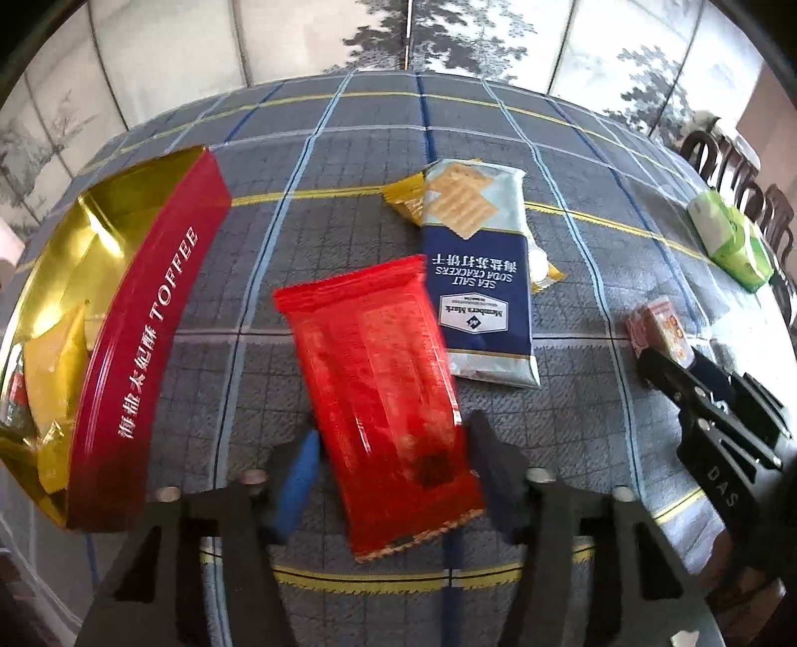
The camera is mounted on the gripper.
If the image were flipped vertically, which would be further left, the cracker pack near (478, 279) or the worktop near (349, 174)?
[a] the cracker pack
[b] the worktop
[b] the worktop
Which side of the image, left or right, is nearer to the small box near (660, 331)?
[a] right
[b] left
[a] right
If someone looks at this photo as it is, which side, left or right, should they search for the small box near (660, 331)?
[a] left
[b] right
[b] right
